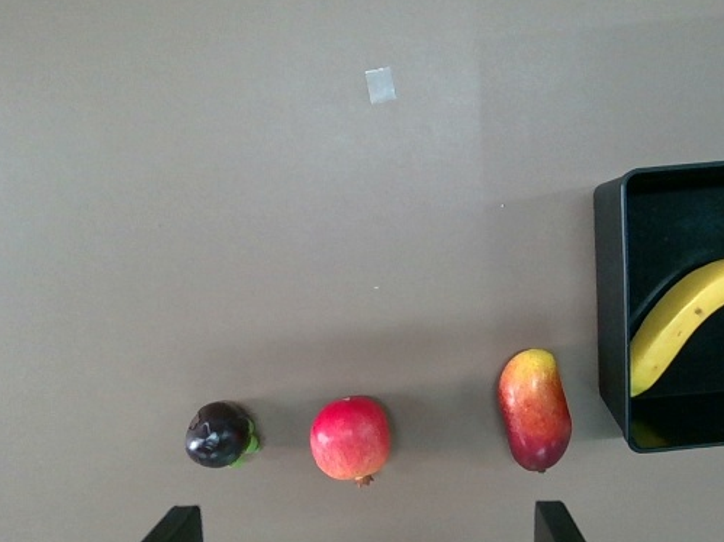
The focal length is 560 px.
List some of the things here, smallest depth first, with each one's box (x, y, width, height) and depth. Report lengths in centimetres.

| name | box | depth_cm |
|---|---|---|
| red apple | [310, 396, 80, 91] | 51.8 |
| red apple | [498, 349, 74, 123] | 52.3 |

